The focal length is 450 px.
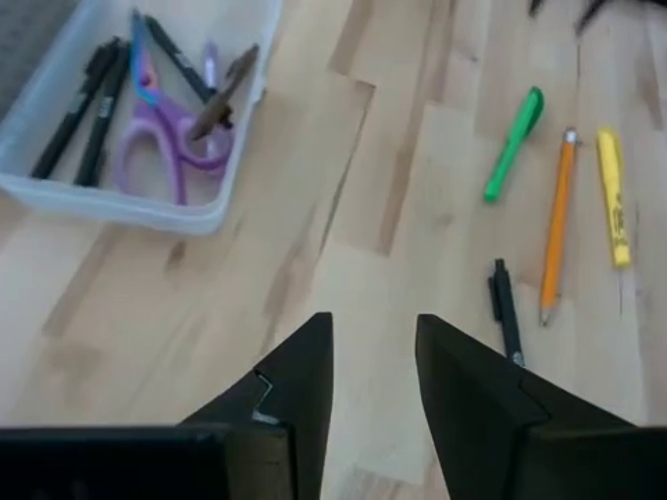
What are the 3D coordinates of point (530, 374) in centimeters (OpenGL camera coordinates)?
(3.2, -2.0, -7.3)

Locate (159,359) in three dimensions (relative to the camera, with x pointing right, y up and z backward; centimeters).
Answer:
(-9.5, -5.9, -24.3)

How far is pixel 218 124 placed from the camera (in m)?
0.303

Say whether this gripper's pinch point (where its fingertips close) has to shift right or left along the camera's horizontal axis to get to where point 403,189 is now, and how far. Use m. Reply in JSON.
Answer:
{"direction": "right", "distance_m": 0.040}

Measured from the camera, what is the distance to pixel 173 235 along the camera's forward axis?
27.9 centimetres

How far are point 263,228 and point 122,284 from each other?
90 mm

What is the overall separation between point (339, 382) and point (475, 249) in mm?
135

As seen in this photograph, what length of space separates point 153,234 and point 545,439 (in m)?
0.264

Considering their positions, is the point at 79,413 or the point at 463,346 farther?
the point at 79,413

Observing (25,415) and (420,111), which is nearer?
(25,415)

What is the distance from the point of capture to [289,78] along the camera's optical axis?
1.180ft

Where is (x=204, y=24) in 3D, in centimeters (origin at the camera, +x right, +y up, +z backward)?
(-10.6, 18.7, -37.1)

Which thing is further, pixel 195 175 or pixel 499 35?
pixel 499 35

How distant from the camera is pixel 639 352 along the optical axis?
0.296 metres

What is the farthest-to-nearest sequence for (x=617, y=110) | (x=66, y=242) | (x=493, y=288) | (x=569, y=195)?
(x=617, y=110) → (x=569, y=195) → (x=493, y=288) → (x=66, y=242)

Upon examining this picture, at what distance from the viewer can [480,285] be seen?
0.299m

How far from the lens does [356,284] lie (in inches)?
11.18

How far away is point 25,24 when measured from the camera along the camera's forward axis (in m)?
0.334

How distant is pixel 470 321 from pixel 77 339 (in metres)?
0.230

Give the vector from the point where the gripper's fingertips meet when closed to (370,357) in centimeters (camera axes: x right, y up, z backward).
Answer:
(1.1, -4.3, -15.4)

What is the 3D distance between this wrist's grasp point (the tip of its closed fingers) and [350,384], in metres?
0.155

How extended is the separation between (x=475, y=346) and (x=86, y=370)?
0.725ft

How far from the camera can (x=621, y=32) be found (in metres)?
0.474

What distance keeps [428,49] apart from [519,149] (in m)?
0.126

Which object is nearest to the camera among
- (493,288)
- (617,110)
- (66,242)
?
(66,242)

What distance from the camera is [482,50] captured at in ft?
1.376

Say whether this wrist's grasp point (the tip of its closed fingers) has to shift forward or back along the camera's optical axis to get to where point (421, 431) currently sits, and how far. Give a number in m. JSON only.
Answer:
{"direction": "forward", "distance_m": 0.139}
